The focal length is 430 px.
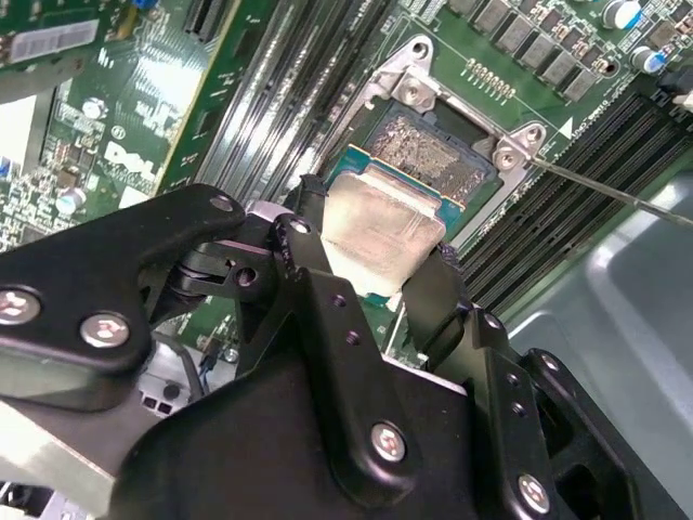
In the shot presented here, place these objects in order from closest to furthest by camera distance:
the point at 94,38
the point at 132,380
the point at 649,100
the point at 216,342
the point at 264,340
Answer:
the point at 132,380 < the point at 264,340 < the point at 94,38 < the point at 649,100 < the point at 216,342

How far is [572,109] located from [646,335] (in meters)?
0.090

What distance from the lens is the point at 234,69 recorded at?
0.141m

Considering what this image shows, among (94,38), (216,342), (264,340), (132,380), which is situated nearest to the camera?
(132,380)

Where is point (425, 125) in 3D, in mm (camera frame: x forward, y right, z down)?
(161, 30, -50)

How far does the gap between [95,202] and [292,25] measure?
11.5 cm

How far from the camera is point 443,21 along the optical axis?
145 mm

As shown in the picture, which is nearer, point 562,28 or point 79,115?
point 562,28

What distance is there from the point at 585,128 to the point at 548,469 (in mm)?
140

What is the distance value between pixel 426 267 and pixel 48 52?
0.125 metres

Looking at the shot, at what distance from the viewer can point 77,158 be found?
17.5 centimetres

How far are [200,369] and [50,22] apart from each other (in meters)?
0.169

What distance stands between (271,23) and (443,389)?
5.04 inches

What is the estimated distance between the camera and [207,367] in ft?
0.748

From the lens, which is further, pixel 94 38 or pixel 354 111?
pixel 354 111

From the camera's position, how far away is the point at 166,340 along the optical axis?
225 millimetres

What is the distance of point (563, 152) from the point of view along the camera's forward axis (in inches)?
6.73

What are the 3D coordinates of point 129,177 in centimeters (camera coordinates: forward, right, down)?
(18.1, -9.1, -3.4)

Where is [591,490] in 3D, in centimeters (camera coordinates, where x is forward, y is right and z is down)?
(8.6, 5.0, 4.7)

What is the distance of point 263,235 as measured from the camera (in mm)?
112

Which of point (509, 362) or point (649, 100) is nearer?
point (509, 362)

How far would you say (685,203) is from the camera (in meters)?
0.172

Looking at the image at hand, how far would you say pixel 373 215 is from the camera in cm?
14.1
